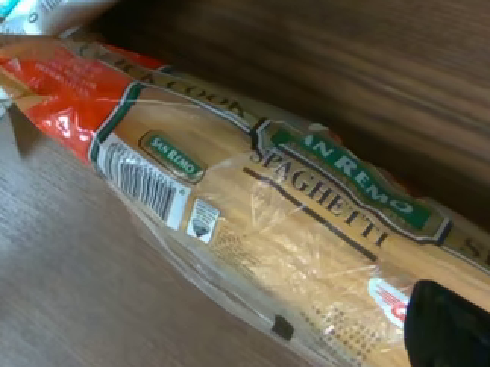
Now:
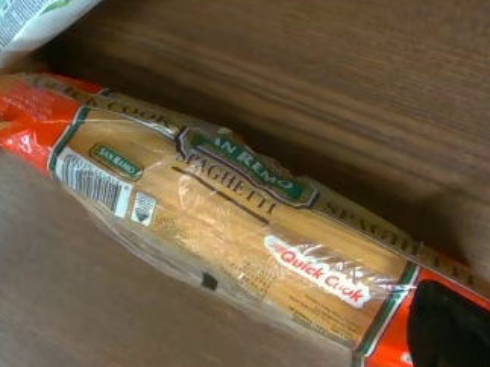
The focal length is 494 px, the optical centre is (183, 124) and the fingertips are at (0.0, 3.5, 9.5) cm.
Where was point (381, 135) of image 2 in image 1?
out of view
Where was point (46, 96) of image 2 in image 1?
[91, 67]
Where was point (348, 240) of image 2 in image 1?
out of view
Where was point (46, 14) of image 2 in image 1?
out of view
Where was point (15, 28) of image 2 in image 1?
out of view
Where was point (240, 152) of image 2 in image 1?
[338, 157]
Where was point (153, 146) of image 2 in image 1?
[222, 140]
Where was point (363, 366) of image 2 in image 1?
out of view
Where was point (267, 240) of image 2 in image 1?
[373, 284]
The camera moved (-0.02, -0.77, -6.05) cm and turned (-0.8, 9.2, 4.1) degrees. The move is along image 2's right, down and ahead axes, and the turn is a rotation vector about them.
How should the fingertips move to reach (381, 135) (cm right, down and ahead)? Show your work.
Same point in image 1: out of view, so can't triangulate
Depth by eye: about 26.3 cm
Right of the camera = (x - centre x) * depth / focal length = (381 - 183) * 26.3 / 494 = 10.5 cm
Down from the camera = (y - centre y) * depth / focal length = (135 - 124) * 26.3 / 494 = 0.6 cm
From the fingertips = (right, down, depth) - fingertips = (10.5, 0.6, 26.3) - (0.0, 3.5, 9.5) = (10.5, -2.9, 16.8) cm
Would the fingertips close on that exact spot? no
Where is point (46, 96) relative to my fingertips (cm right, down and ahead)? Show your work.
Same point in image 1: (91, 67)
Lens distortion: small
Without the rotation = (91, 67) rotated by (0.8, -9.2, -4.1) degrees = (1, 67)
Disparity in x = 1 - 46 = -45 px
Pixels from centre = 1 - 183 = -182 px
Depth = (focal length * move right - pixels from centre * move ahead) / disparity = (494 * (-0.02) - (-182) * (-6.05)) / (-45) = (-9.88 - 1101.1) / (-45) = -1110.98 / (-45) = 24.7 cm
Right of the camera = (x - centre x) * depth / focal length = (46 - 183) * 24.7 / 494 = -6.9 cm
Down from the camera = (y - centre y) * depth / focal length = (96 - 124) * 24.7 / 494 = -1.4 cm
From the fingertips = (right, down, depth) - fingertips = (-6.9, -1.4, 24.7) - (0.0, 3.5, 9.5) = (-6.9, -4.9, 15.2) cm
Would the fingertips close on that exact spot? no
